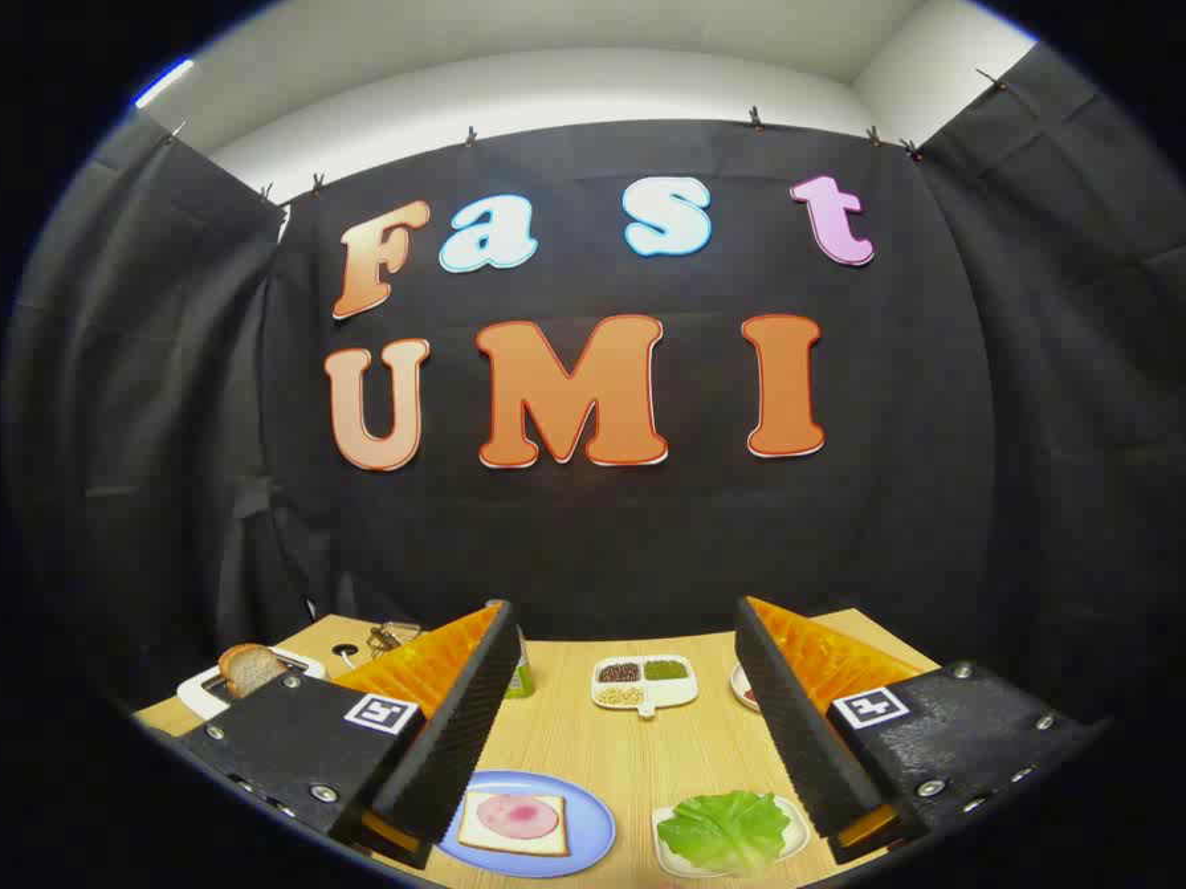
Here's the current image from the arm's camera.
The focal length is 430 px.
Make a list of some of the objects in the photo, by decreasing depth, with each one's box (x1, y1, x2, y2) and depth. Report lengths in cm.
- orange letter: [325, 339, 429, 472]; 87.7 cm
- orange letter: [333, 200, 431, 319]; 87.6 cm
- blue letter: [439, 195, 538, 273]; 84.3 cm
- blue letter: [623, 178, 712, 257]; 81.6 cm
- pink letter: [790, 175, 873, 266]; 80.9 cm
- orange letter: [476, 315, 668, 468]; 80.7 cm
- orange letter: [742, 315, 826, 457]; 79.7 cm
- white divided dish: [590, 654, 698, 719]; 52.3 cm

